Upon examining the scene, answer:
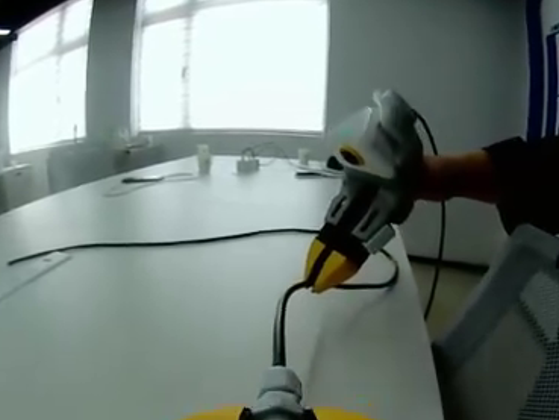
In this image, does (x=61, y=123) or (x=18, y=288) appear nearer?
(x=18, y=288)

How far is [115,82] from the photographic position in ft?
8.745

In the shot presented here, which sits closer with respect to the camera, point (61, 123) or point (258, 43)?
point (258, 43)

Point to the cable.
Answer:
(287,299)

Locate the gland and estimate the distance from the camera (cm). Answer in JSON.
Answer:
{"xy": [274, 405], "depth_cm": 10.6}

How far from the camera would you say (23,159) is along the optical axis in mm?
3214

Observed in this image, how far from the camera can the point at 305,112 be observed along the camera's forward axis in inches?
93.99

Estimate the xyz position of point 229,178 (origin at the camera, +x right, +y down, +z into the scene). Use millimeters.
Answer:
(-193, -127, 1239)

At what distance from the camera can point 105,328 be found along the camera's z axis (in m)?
0.304

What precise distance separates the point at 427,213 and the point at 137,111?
8.803ft

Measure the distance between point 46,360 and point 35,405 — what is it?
0.215ft

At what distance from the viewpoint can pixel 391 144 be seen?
0.273 m

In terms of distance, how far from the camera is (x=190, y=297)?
38.3 centimetres

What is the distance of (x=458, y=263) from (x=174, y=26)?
10.380ft

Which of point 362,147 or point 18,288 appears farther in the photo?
point 18,288

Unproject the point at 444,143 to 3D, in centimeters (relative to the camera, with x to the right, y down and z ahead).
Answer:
(119.4, -52.8, 210.0)

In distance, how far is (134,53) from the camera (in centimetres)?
254.9

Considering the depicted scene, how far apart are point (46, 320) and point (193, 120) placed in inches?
100.49

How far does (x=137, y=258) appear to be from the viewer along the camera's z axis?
1.616 ft
